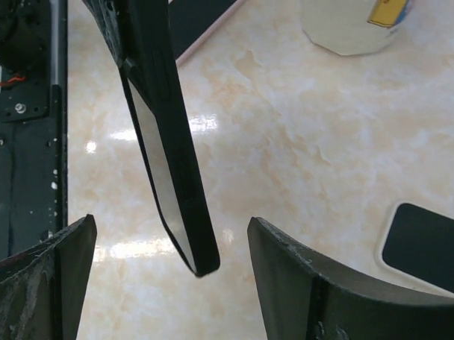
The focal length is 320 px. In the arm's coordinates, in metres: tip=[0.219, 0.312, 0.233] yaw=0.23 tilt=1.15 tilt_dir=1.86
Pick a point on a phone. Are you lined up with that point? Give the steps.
Phone: at (437, 250)
Where the gripper would land if lowered straight down: (172, 225)
Offset right in the picture ≈ 0.233 m
Offset up in the picture ≈ 0.001 m
Picture right, in the arm's axes = (cos(yaw), sin(yaw)) = (cos(0.23), sin(0.23)) = (0.974, 0.228)
Picture up, in the arm's axes = (-sin(yaw), cos(yaw)) = (-0.228, 0.974)
Move = offset right * picture right + offset up * picture up = 0.233 * (0.974, 0.228) + 0.001 * (-0.228, 0.974) = (0.227, 0.054) m
New position = tip + move = (0.219, 0.312) + (0.227, 0.054) = (0.446, 0.366) m
Length of the move = sqrt(0.227^2 + 0.054^2) = 0.233 m
Lined up (within 0.02 m)? 0.233 >= 0.02, so no
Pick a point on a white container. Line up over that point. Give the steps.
White container: at (351, 26)
Where the gripper would land if lowered straight down: (172, 225)
Offset right in the picture ≈ 0.183 m
Offset up in the picture ≈ 0.261 m
Picture right, in the arm's axes = (cos(yaw), sin(yaw)) = (cos(0.23), sin(0.23)) = (0.974, 0.228)
Picture up, in the arm's axes = (-sin(yaw), cos(yaw)) = (-0.228, 0.974)
Move = offset right * picture right + offset up * picture up = 0.183 * (0.974, 0.228) + 0.261 * (-0.228, 0.974) = (0.119, 0.296) m
New position = tip + move = (0.219, 0.312) + (0.119, 0.296) = (0.338, 0.608) m
Length of the move = sqrt(0.119^2 + 0.296^2) = 0.319 m
Lined up before the move (within 0.02 m)? 0.319 >= 0.02, so no
